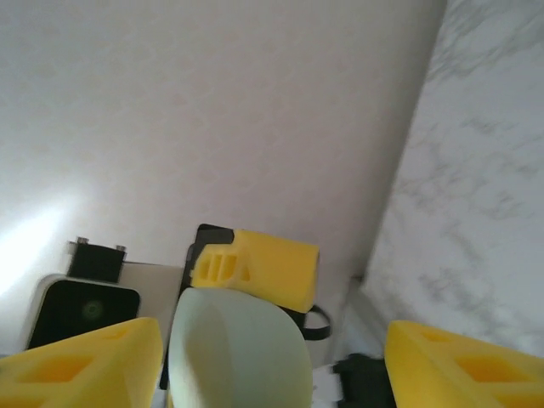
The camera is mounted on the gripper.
how far is point (143,255) from the case @ (238,348) in real life
A. 17.9 cm
B. 66.4 cm
C. 128.2 cm
D. 34.4 cm
B
between the case @ (238,348) and point (513,341) which is further from camera
A. the case @ (238,348)
B. point (513,341)
B
What's the camera's distance to point (520,49)?
A. 84.0 cm
B. 44.7 cm
B
Camera distance of point (263,51)?
A. 63.3 cm
B. 277.9 cm
C. 132.7 cm
A
point (385,264) vs point (508,154), which is further away
A. point (385,264)
B. point (508,154)
A
What depth would a depth sensor at the camera report for point (143,255)?
A. 113.1 cm
B. 41.7 cm
C. 186.3 cm
D. 68.7 cm
D
